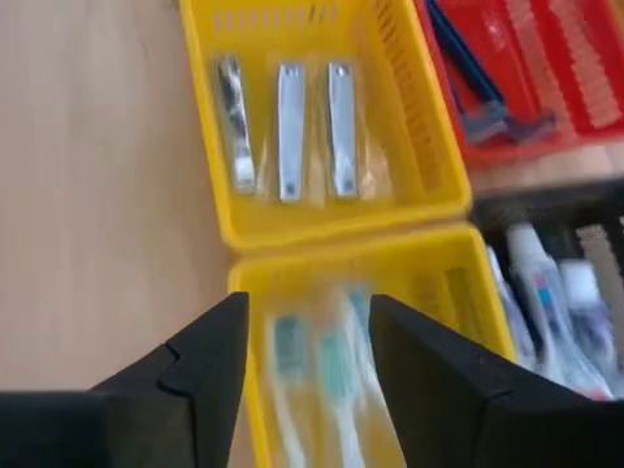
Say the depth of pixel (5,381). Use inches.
7.4 inches
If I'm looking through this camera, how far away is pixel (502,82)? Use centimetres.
28.6 centimetres
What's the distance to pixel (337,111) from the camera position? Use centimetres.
24.4 centimetres
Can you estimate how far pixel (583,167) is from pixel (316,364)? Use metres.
0.226 metres
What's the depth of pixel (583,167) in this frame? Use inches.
11.3 inches
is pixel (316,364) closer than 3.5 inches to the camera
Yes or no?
No
